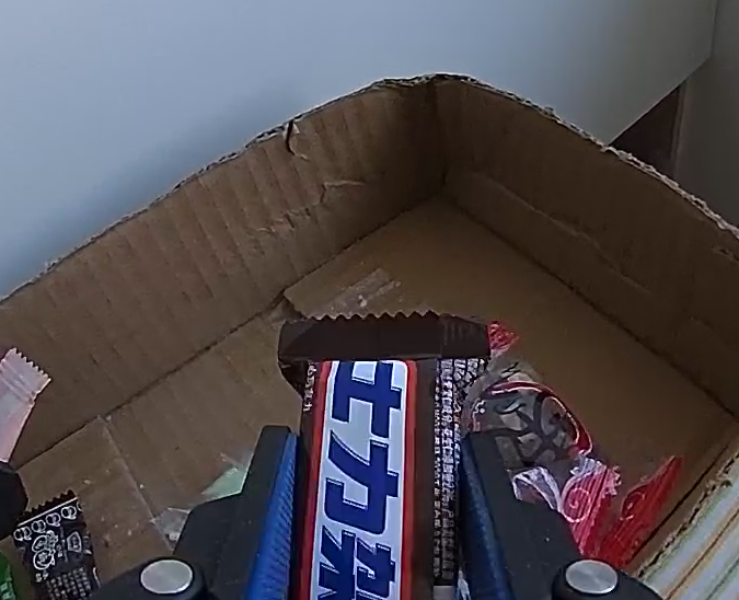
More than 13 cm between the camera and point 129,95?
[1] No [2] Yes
[2]
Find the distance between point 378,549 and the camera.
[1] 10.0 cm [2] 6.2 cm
[1]
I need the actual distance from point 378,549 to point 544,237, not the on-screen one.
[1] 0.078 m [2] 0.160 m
[2]
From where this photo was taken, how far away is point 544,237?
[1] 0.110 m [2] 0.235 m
[2]
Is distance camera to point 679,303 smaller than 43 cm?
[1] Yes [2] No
[1]
